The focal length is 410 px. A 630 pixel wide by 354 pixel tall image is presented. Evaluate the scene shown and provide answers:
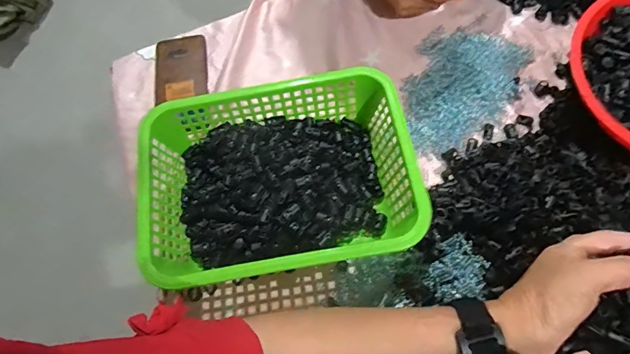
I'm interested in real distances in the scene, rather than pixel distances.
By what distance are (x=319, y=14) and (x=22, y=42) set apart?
89.3cm

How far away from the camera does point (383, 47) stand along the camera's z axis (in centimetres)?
57.9

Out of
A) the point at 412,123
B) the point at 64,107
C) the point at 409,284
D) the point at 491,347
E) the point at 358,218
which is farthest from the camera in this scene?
the point at 64,107

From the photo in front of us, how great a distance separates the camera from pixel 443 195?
47.5 centimetres

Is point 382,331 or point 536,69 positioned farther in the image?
point 536,69

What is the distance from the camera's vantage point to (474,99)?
52.6cm

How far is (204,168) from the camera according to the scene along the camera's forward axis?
0.50m

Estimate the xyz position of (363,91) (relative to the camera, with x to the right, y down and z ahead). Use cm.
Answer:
(5.8, -10.4, 49.7)

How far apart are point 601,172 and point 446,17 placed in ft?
0.96

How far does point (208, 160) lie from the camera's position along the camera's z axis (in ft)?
1.64

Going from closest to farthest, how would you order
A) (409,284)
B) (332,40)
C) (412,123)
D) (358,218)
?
(409,284), (358,218), (412,123), (332,40)

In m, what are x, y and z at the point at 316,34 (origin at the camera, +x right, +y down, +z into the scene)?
(0.001, -0.205, 0.587)

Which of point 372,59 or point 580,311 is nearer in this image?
point 580,311

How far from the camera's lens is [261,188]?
0.45m

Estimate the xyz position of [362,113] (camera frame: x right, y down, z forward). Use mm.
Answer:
(59, -81, 518)

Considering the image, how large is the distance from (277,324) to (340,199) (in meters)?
0.18

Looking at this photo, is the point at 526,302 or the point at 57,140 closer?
the point at 526,302

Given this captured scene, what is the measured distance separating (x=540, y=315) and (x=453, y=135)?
25.8 centimetres

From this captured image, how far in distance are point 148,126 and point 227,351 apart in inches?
10.85

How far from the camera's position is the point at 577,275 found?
307 mm

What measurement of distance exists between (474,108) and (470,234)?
0.17 metres

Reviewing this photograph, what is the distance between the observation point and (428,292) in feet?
1.39

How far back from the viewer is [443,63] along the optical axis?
1.819ft
